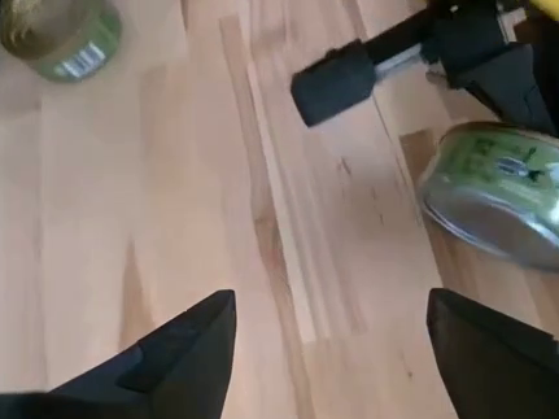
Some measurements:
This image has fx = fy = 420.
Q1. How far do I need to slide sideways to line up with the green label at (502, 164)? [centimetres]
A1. 7.2 centimetres to the right

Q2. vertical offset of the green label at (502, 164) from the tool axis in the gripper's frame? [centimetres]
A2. 2.3 centimetres up

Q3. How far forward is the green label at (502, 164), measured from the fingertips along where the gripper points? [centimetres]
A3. 7.3 centimetres

